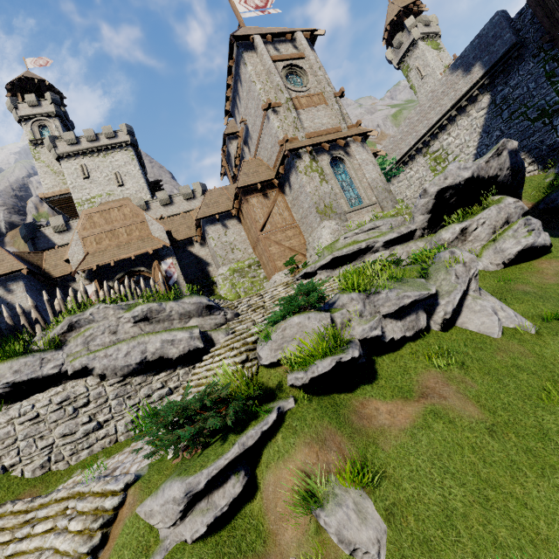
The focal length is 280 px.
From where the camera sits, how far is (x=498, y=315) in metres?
8.02

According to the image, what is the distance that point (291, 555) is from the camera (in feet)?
15.4

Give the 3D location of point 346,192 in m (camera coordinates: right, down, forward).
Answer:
(4.48, -5.83, 18.73)

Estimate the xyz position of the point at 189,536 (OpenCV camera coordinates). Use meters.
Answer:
(-1.55, 4.41, 4.79)

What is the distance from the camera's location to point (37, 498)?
7.95 m

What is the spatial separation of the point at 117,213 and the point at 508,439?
23544mm

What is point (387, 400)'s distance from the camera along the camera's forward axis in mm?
6832

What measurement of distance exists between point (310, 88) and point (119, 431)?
22.8 metres

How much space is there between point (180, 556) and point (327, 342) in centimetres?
450

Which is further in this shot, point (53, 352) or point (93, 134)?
point (93, 134)

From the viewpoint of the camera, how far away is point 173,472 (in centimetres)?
578

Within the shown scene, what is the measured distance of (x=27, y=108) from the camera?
42.6 meters

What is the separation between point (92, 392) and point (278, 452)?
27.1 feet

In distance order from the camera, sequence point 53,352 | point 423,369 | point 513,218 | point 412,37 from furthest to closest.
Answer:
point 412,37
point 513,218
point 53,352
point 423,369

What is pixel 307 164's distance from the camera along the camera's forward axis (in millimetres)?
17875

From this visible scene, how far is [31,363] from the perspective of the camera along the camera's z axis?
10109 millimetres

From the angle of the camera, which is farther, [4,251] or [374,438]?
[4,251]

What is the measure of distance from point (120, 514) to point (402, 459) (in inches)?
229

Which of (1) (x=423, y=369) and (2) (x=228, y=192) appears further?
(2) (x=228, y=192)

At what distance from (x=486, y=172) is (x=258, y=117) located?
49.1 feet

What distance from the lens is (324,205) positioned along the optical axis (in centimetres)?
1764

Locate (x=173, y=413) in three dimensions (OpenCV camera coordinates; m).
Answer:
(-2.16, 2.73, 5.70)

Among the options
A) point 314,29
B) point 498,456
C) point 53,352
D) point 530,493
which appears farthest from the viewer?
point 314,29
